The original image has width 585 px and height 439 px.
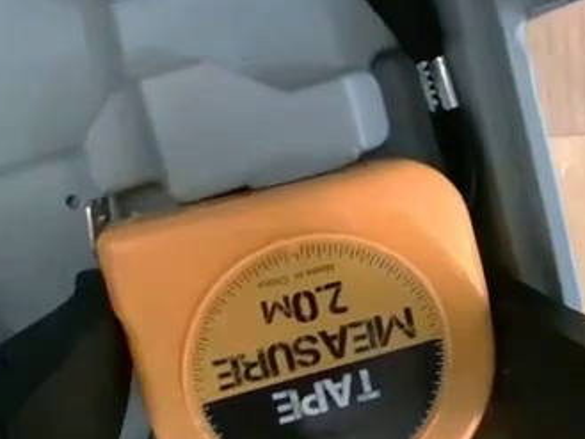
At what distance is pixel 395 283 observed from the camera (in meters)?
0.09

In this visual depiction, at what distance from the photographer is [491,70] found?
0.09 m

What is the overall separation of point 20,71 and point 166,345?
0.05 meters

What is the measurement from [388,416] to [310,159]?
41mm

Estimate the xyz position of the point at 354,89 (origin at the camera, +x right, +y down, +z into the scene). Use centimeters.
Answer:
(0.9, -2.0, 8.8)

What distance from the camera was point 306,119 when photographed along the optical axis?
0.09 meters

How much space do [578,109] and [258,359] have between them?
0.220 feet

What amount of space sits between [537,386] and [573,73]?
2.01 inches

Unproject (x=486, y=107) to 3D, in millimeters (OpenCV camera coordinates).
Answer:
(31, -18, 94)

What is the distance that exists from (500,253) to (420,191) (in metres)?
0.03

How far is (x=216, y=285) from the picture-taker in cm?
8.3

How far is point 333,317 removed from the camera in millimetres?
86

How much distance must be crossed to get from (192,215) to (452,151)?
0.04 meters

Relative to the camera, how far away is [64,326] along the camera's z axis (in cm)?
7.8

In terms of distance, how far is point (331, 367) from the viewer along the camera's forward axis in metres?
0.09

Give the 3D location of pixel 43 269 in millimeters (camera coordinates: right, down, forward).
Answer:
(-43, 8, 96)

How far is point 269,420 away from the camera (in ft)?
0.28

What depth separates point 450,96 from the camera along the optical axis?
0.10 metres
